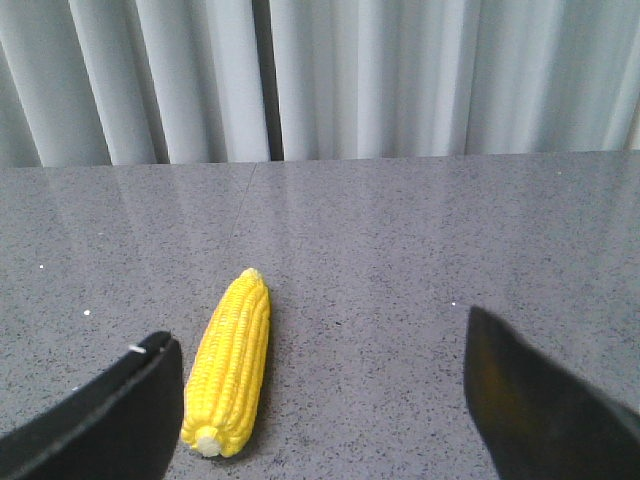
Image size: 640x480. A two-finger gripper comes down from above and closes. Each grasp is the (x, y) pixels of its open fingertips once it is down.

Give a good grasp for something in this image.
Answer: [[190, 363], [282, 352]]

